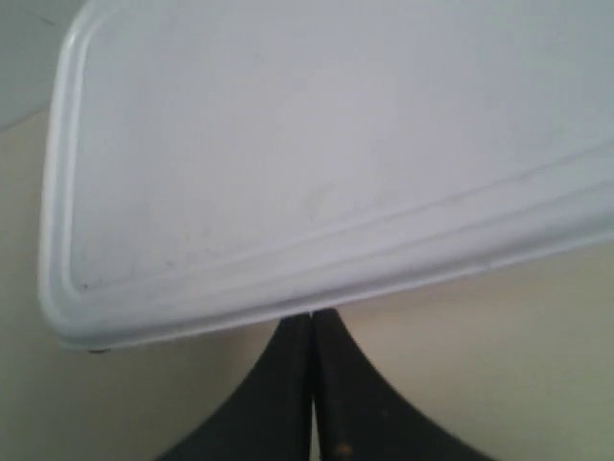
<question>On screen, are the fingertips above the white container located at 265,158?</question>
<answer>no</answer>
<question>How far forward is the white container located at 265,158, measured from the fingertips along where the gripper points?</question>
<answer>0.073 metres</answer>
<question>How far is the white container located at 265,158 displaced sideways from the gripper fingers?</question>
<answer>0.016 metres left</answer>
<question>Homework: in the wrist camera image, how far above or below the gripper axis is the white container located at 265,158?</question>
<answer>0.031 metres up</answer>
